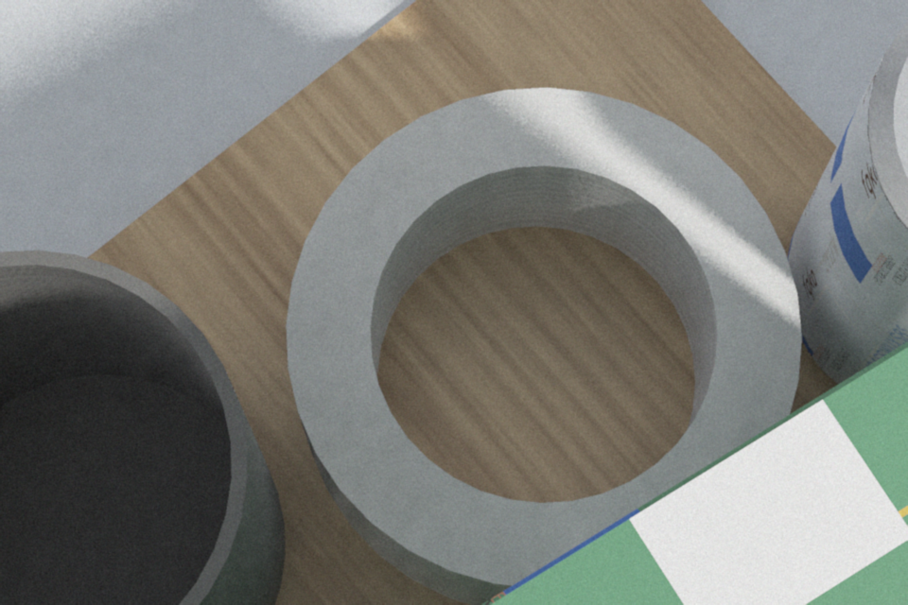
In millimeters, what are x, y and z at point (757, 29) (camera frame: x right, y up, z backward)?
(76, 68, -574)

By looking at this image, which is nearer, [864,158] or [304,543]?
[864,158]

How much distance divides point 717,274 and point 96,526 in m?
0.156

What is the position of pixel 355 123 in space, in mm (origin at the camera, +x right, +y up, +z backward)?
(-24, 44, -564)

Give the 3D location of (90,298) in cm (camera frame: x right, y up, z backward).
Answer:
(-7.5, 0.1, -47.1)

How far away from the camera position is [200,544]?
534mm

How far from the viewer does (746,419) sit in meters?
0.497

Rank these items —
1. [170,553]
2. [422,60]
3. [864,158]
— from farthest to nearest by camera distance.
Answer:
[422,60] → [170,553] → [864,158]

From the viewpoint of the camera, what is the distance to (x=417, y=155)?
512mm

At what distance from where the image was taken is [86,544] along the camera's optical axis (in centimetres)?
53.4

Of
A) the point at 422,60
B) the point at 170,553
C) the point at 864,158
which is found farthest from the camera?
the point at 422,60

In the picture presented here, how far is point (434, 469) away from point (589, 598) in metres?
0.154

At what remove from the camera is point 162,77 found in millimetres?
570

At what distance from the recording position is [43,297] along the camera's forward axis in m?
0.473

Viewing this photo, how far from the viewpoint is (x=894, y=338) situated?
48.9cm

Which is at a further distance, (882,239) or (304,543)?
(304,543)

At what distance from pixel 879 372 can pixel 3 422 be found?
257 mm

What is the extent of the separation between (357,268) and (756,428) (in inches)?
3.69

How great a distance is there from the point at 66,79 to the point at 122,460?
0.099m

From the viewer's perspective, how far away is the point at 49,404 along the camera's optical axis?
1.781ft

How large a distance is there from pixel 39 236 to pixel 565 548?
15.9cm

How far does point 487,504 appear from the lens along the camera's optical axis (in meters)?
0.492

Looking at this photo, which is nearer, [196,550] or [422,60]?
[196,550]
